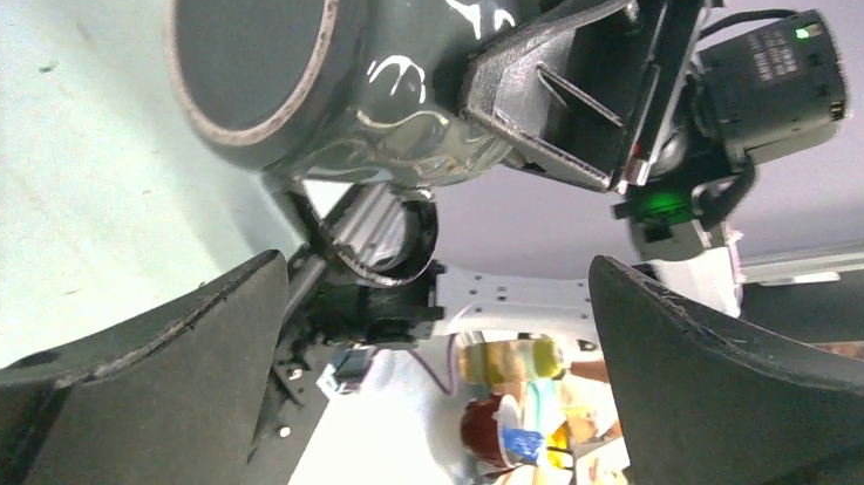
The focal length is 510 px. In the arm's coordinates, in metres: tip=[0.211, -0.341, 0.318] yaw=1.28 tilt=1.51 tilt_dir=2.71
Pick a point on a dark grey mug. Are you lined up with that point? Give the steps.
Dark grey mug: pixel (346, 63)
Spot straight below the gripper: left of the image
Gap right in the image ≈ -0.062 m (as if seen from straight overhead; perspective puts the point's pixel right of the landing spot)
Gap up in the image ≈ 0.021 m
Image right, in the arm's axes = (cos(yaw), sin(yaw)) = (cos(1.28), sin(1.28)) = (0.287, 0.958)
Image up, in the arm's axes = (-sin(yaw), cos(yaw)) = (-0.958, 0.287)
Move = gap right × image right + gap up × image up = -0.062 × (0.287, 0.958) + 0.021 × (-0.958, 0.287) = (-0.038, -0.053) m
Goal = tip + move = (0.211, -0.341) + (-0.038, -0.053) = (0.173, -0.394) m
Length of the move = √((-0.038)² + (-0.053)²) = 0.065 m
Lined up (within 0.02 m)? 0.065 ≥ 0.02, so no
